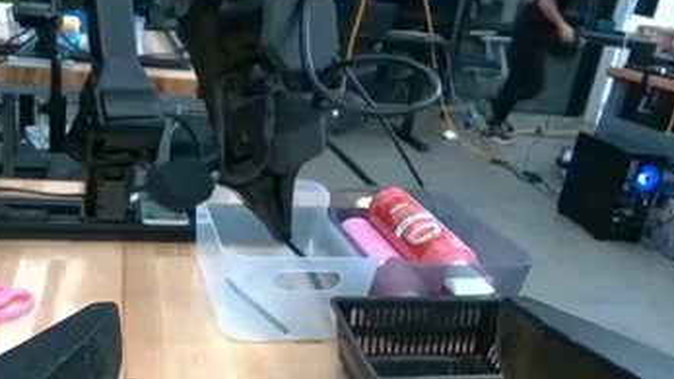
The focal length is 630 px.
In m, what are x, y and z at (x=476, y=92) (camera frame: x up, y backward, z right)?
(0.749, -5.181, 1.071)

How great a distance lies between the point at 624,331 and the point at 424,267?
7.811 ft

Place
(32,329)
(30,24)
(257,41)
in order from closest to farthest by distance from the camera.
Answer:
(257,41) < (32,329) < (30,24)

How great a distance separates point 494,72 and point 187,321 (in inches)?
187.77

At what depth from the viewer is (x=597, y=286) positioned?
3.01 metres

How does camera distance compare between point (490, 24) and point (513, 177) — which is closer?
point (513, 177)

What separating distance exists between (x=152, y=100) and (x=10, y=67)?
1.11 metres

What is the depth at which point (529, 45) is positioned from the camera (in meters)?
4.78

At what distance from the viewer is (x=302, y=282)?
516 mm

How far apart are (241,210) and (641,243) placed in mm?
3469

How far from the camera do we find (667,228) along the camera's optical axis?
3.72m

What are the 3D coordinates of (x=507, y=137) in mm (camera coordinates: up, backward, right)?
(411, -5330, 1350)

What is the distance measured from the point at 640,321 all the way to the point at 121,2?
8.750 feet

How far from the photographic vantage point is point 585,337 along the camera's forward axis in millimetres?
95

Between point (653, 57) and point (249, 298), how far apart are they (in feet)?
12.81

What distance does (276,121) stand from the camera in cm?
45.3

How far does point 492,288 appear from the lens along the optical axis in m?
0.56

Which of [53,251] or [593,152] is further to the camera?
[593,152]

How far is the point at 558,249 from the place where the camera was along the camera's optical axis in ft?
11.14

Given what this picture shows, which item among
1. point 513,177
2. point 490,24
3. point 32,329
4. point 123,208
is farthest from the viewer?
point 490,24

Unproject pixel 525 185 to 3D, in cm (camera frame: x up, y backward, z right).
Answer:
(1.8, -441.8, 123.8)

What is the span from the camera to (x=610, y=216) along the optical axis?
3.61 m

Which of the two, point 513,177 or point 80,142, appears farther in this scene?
point 513,177
